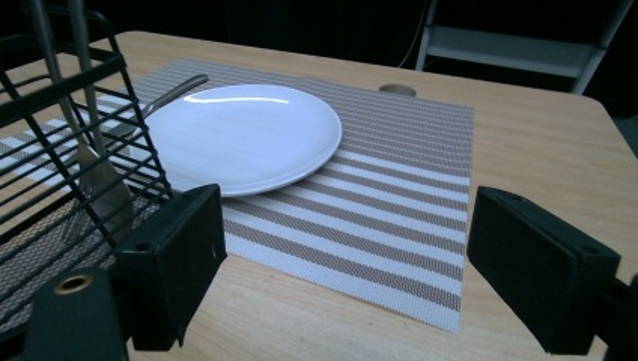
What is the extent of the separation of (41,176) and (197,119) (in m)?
0.150

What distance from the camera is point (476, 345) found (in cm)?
18.2

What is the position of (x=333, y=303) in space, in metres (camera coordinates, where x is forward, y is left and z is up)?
(0.201, -0.009, -0.076)

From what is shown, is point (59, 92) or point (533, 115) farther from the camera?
point (533, 115)

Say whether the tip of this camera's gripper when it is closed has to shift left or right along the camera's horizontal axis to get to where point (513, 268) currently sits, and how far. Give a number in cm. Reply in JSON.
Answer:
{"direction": "right", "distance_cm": 3.9}

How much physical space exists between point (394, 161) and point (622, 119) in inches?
84.15

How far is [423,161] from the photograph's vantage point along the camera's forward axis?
314mm

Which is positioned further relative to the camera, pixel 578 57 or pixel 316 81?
pixel 578 57

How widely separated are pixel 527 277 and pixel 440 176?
9.10 inches

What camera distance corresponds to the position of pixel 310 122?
351mm

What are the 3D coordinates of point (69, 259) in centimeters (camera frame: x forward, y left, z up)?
(22.1, 16.9, -5.4)

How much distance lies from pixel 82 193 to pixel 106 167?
20mm

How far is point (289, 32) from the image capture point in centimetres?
153.8

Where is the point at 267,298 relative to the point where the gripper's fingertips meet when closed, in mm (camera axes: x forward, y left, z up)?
(91, 41, -67)

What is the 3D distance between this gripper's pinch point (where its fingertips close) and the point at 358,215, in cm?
14.9

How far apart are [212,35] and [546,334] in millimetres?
1627

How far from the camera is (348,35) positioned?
2.006 metres

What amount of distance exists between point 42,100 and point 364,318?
191mm

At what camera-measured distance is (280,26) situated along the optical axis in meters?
1.486

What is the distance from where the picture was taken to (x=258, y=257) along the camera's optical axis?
227 mm

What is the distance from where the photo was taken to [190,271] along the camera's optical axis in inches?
2.96

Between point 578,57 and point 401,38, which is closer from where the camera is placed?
point 578,57

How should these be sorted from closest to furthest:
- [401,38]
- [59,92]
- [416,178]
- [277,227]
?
[59,92], [277,227], [416,178], [401,38]

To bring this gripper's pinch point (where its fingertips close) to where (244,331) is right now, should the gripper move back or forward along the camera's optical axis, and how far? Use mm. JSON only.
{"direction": "forward", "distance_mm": 75}

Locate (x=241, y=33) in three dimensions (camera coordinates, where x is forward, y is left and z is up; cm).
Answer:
(153.0, 36.1, 68.8)

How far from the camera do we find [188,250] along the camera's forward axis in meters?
0.075

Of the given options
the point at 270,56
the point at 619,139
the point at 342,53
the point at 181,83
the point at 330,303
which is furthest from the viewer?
the point at 342,53
